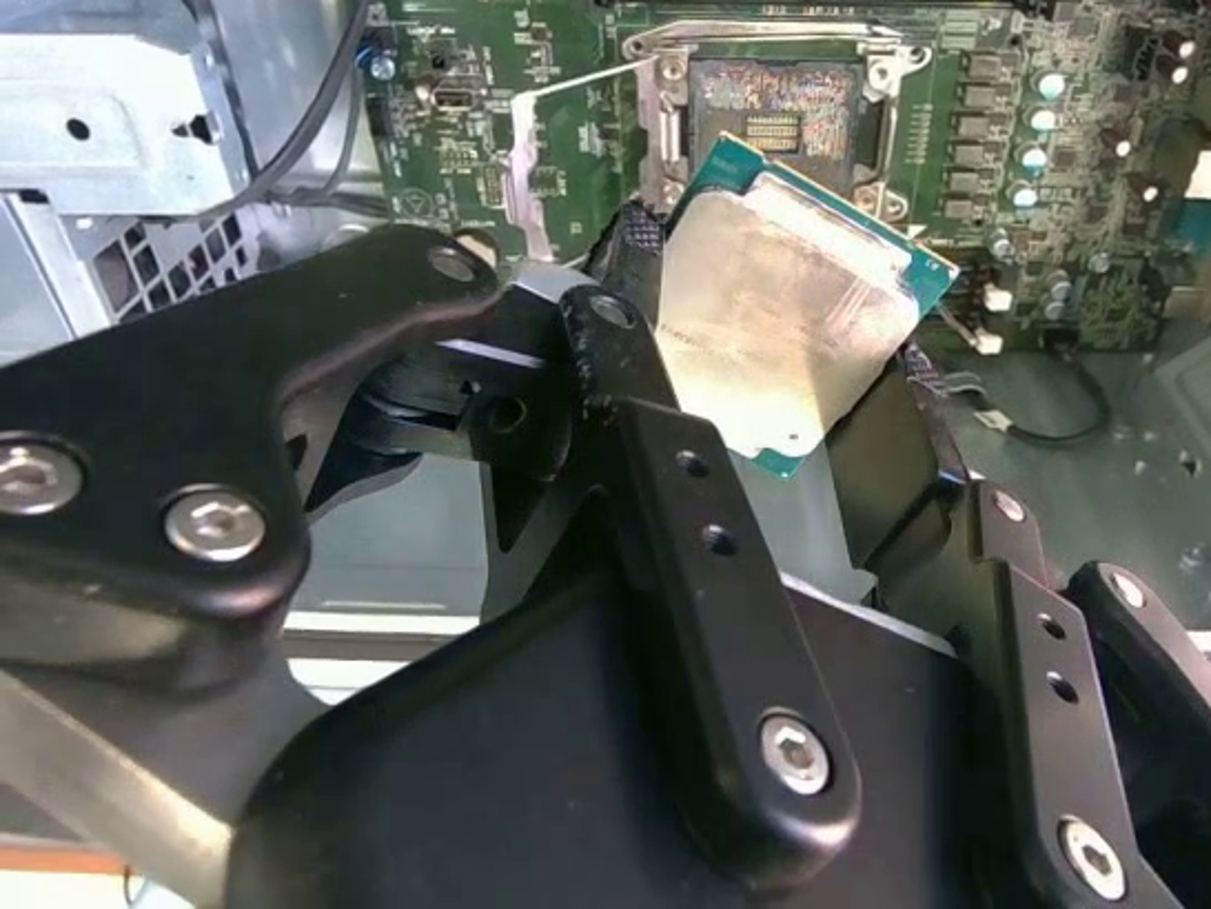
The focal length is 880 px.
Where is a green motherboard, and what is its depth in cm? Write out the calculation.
Pixel: (968, 38)
Edges: (369, 97), (1192, 97)
Span in pixels = 1192 − 369 = 823 px
True span ≈ 28.3 cm
Distance = focal length × true span / span in pixels = 880 × 28.3 / 823 = 30.3 cm
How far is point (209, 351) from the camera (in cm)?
7.4
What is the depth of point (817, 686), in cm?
6.8
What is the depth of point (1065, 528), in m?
0.286
